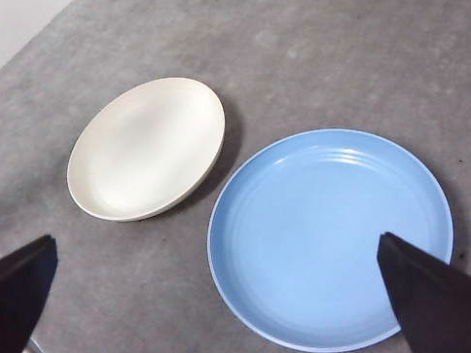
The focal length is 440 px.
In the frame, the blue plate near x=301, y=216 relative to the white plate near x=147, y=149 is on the right.
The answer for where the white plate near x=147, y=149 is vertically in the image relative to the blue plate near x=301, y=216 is up.
